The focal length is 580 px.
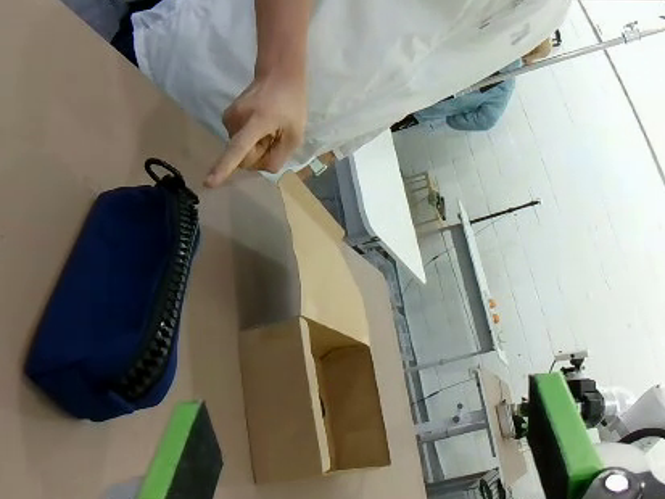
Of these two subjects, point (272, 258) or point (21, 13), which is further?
point (272, 258)

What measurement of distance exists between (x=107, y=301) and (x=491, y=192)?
4608 mm

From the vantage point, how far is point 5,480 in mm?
327

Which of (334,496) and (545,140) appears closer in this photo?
(334,496)

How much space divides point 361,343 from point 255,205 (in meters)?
0.252

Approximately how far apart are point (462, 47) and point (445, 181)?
4.246 metres

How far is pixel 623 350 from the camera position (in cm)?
390.2

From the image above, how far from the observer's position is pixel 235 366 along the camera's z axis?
26.05 inches

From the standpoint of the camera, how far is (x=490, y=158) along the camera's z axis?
483.4 cm

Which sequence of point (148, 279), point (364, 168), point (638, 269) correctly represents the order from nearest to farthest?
point (148, 279)
point (364, 168)
point (638, 269)

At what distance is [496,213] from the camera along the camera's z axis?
15.235 ft

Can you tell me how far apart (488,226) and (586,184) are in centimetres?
88.3

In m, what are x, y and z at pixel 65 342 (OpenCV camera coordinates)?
(-0.186, 0.065, 0.376)

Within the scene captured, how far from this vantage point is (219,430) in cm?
58.9

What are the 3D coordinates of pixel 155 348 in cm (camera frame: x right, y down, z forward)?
(-12.0, 6.7, 38.2)

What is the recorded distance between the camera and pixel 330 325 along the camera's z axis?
730 millimetres

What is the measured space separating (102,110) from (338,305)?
40.6 cm

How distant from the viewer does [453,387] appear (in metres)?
4.047

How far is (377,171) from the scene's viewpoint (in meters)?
1.623

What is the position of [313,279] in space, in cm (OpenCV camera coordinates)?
(-2.4, 3.7, 71.8)

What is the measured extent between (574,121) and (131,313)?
486.8 centimetres

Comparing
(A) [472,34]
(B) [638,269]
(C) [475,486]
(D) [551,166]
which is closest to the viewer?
(A) [472,34]

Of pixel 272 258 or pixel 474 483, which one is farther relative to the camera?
pixel 474 483
